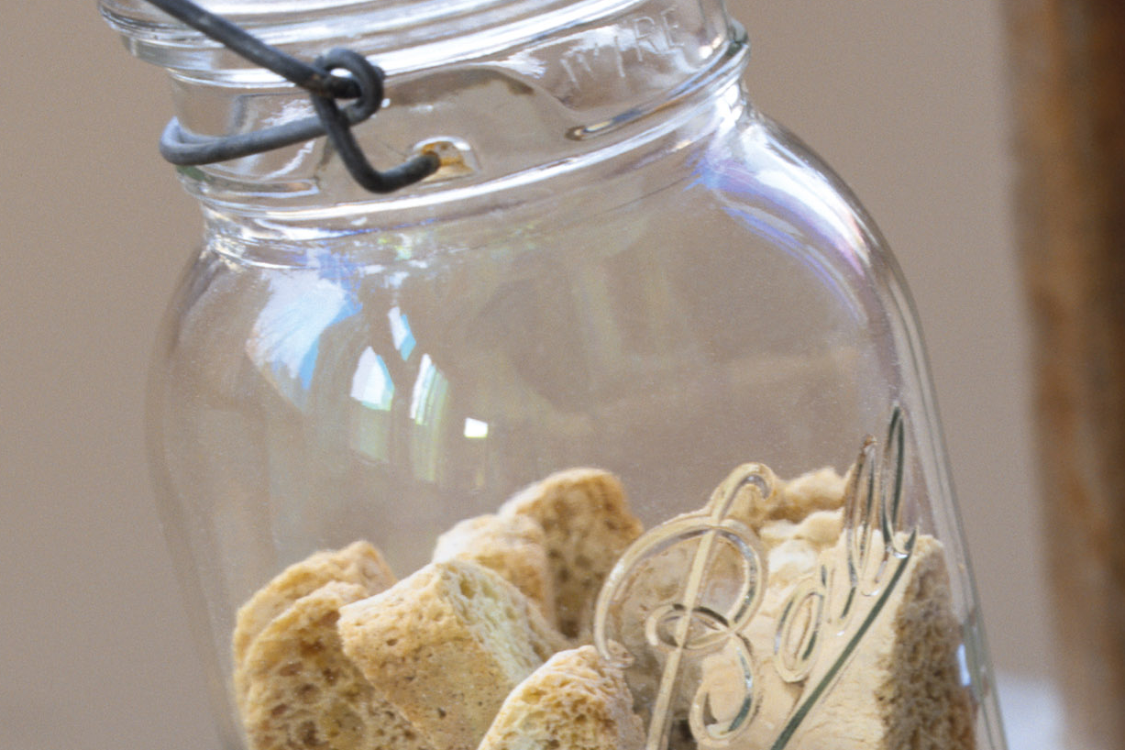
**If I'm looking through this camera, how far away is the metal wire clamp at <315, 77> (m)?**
0.533 meters.

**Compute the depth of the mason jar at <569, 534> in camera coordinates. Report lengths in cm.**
59.5 centimeters.

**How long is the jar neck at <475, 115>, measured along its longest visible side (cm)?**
8.8 centimeters.

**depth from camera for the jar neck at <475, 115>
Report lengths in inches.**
22.3 inches.

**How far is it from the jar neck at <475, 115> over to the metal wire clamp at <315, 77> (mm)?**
41 millimeters.

